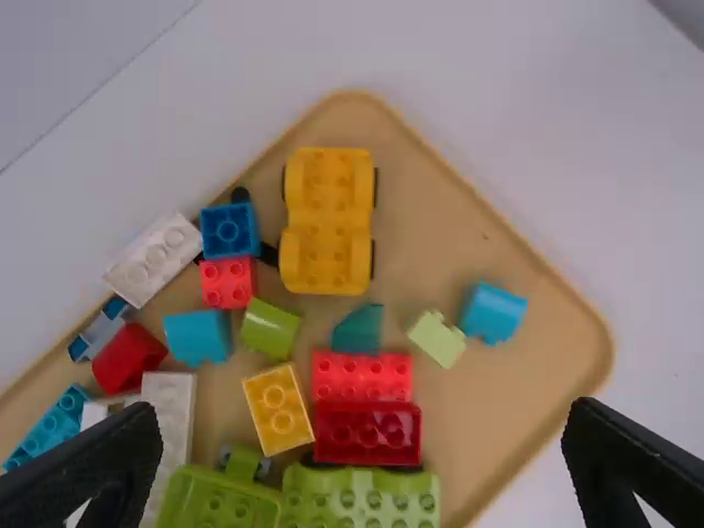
Find the distance between point column 215, row 298 and the camera. Answer in cm. Don't use digits.
twenty-seven centimetres

What's the distance from my viewpoint to point column 182, row 353 (cm)? Don't use digits.
twenty-seven centimetres

Q: distance between point column 242, row 426 and the yellow brick seen at column 277, row 407 (cm)? Don't use digits.
four centimetres

I need to know which of point column 9, row 240 and the yellow brick seen at column 277, row 407 is farther from the camera.
point column 9, row 240

Find the distance between point column 640, row 199 and point column 202, row 234. Answer in cm. Don't use digits.
thirty-one centimetres

How far into the scene is point column 296, row 178, counting from the camera (cm)? Don't use digits.
twenty-seven centimetres

How far away from the viewer does point column 202, row 234 sit (cm)? Don't use digits.
twenty-seven centimetres

Tell me the distance between point column 296, row 178 and point column 9, row 240. Answer in cm. Don't use digits.
twenty-two centimetres

